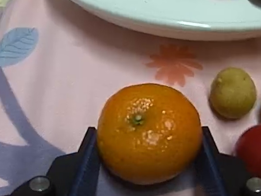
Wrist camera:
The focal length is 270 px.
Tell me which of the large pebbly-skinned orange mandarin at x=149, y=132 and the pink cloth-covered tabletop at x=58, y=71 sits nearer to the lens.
The large pebbly-skinned orange mandarin
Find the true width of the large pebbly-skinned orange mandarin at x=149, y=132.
4 cm
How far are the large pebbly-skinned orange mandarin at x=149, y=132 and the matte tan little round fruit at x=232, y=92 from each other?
5 cm
